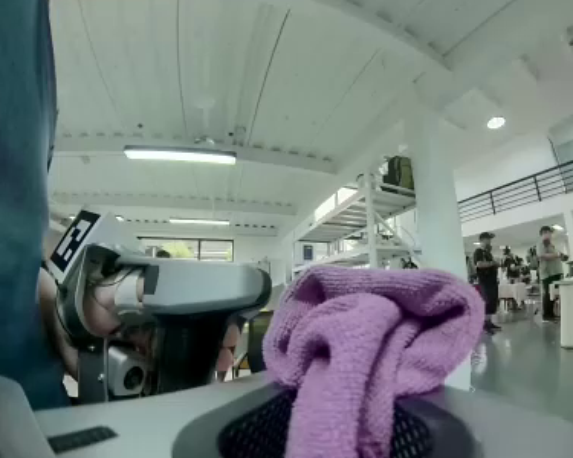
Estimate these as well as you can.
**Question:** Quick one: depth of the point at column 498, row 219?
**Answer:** 505 cm

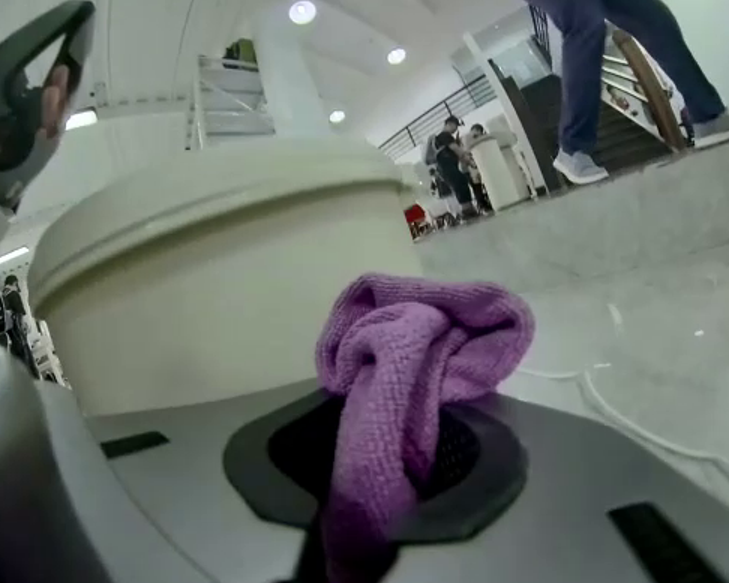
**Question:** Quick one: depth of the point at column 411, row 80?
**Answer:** 531 cm

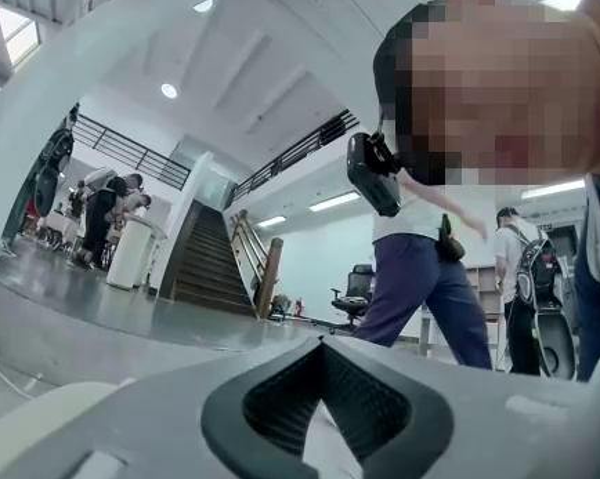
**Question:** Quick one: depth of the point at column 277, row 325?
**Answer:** 268 cm

